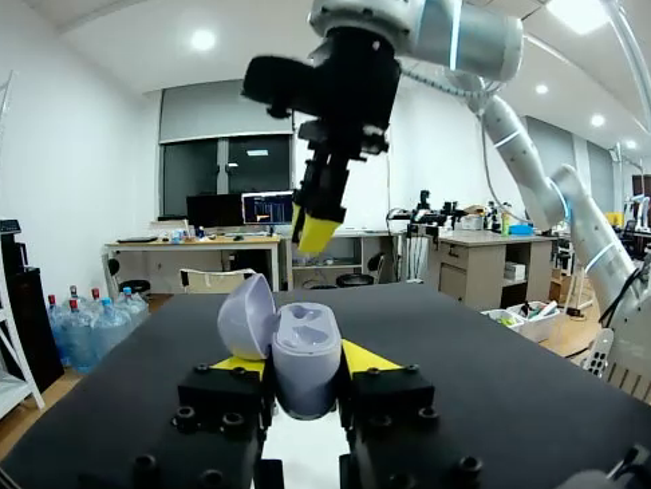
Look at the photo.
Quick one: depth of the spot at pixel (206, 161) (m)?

2.83m

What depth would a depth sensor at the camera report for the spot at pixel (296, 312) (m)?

0.12m

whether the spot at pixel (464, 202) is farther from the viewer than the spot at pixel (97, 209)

yes

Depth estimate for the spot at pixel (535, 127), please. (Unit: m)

2.97m

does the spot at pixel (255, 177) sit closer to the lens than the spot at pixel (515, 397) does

no

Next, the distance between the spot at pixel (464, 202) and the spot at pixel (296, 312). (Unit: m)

3.22m

